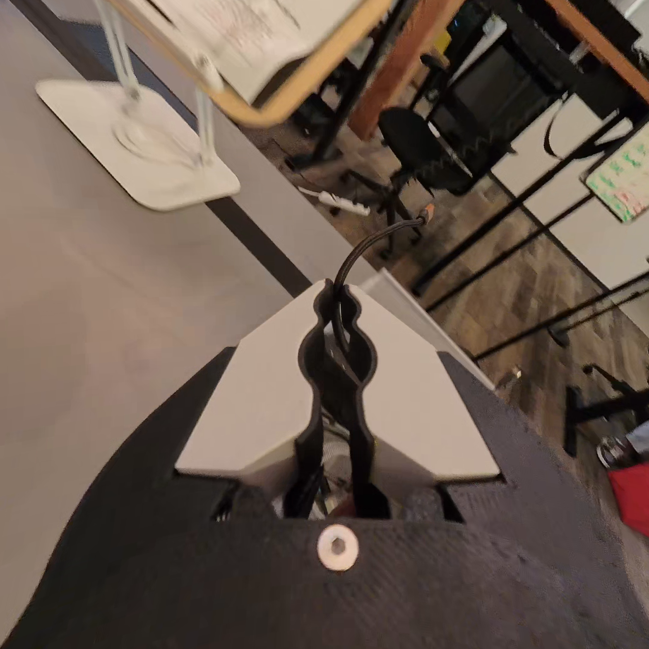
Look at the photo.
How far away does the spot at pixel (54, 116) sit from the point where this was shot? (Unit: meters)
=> about 0.421 meters
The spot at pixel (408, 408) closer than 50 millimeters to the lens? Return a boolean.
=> false
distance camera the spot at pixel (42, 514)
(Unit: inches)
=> about 9.7 inches
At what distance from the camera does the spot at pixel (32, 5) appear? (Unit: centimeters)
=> about 49.9 centimeters
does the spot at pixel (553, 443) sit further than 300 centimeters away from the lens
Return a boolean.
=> false
